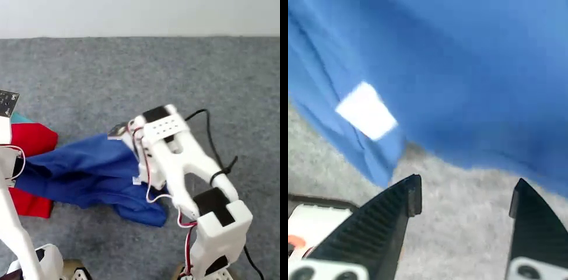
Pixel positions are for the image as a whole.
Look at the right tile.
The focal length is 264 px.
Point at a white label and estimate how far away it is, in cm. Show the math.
Pixel: (366, 111)
Endpoints: (348, 93), (388, 132)
Size in pixels = √((388 - 348)² + (132 - 93)²) = 56 px
Real size ≈ 3.2 cm
Depth = focal length · real size / size in pixels = 264 · 3.2 / 56 = 15.1 cm
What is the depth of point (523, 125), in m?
0.143
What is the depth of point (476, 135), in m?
0.153
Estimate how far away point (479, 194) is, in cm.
18.5
